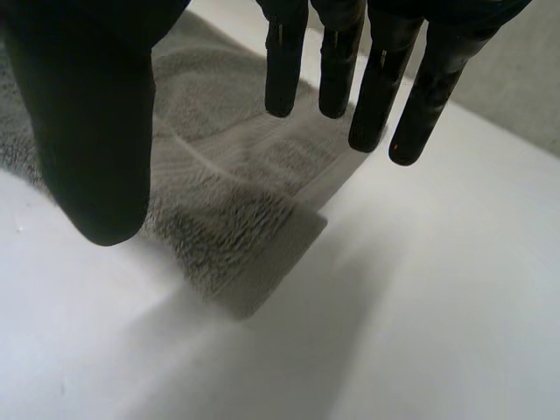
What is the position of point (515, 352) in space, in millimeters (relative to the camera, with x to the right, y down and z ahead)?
(151, 92, 216)

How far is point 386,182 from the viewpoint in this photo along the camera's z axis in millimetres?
320

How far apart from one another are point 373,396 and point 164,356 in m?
0.105

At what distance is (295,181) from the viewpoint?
0.929 feet

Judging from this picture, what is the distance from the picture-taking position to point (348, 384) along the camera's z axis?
17.3 centimetres

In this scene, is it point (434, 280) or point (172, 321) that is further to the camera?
point (434, 280)

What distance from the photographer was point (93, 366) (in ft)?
0.487

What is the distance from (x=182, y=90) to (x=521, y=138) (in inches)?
20.81

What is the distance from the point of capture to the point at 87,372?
0.480 ft

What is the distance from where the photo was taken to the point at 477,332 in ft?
0.719

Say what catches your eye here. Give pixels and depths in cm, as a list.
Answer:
- desk [437,289]: 23.7 cm

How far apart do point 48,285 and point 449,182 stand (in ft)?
1.163

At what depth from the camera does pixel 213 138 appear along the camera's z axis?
0.291 m

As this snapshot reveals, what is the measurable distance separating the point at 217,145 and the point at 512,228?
0.284 m

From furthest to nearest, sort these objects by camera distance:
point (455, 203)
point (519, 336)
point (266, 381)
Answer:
point (455, 203) → point (519, 336) → point (266, 381)

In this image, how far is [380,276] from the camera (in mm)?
231

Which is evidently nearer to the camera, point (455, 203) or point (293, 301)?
point (293, 301)

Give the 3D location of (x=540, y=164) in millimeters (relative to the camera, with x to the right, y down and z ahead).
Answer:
(373, -61, 483)
